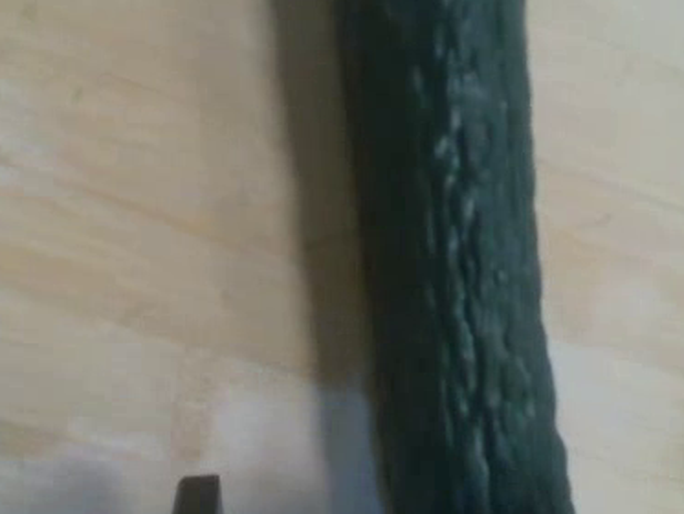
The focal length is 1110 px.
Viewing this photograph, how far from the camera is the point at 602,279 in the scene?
0.268 m

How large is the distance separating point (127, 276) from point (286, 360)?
0.038m

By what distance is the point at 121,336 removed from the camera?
0.726 feet

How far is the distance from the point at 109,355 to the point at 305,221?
5.2 cm

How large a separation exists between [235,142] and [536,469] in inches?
3.59

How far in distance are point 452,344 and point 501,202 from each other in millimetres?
29

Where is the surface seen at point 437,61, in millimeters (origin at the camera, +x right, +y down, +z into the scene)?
(18, -37, 216)

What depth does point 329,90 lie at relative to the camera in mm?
247

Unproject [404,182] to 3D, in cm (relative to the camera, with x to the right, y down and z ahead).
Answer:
(1.2, -1.4, 21.8)

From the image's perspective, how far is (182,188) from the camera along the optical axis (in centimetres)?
23.1

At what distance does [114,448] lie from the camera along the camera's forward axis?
21.8 cm

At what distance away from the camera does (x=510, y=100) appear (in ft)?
0.726

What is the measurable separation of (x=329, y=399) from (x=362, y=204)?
4.2cm

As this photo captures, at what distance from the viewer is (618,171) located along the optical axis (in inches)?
10.78

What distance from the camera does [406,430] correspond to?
0.218 metres

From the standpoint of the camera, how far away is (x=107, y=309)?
0.221 metres

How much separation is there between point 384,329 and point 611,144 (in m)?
0.086

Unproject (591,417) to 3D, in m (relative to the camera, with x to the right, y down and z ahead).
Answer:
(0.058, 0.037, 0.262)
